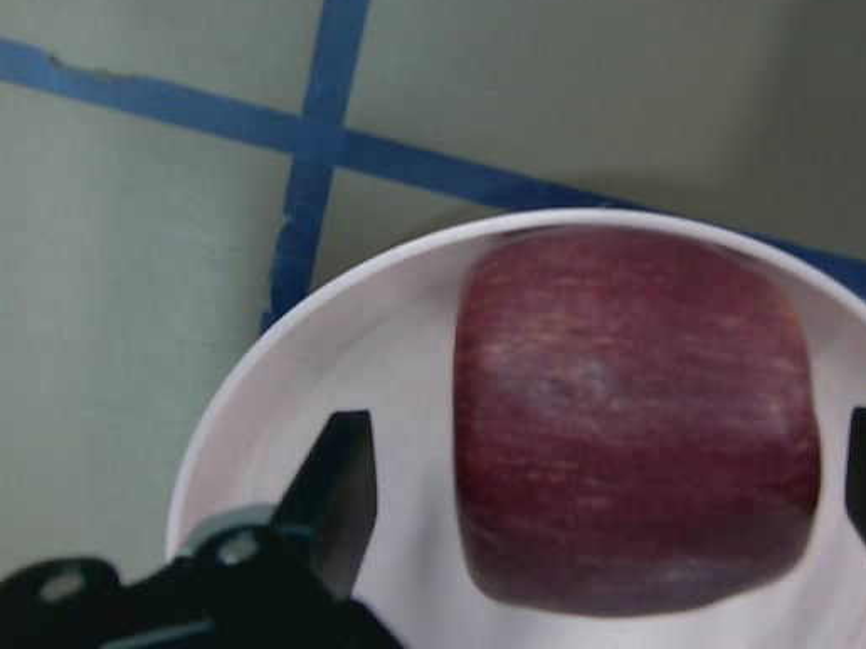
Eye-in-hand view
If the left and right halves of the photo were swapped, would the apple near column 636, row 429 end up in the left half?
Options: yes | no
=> yes
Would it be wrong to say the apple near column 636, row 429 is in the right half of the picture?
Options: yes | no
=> no
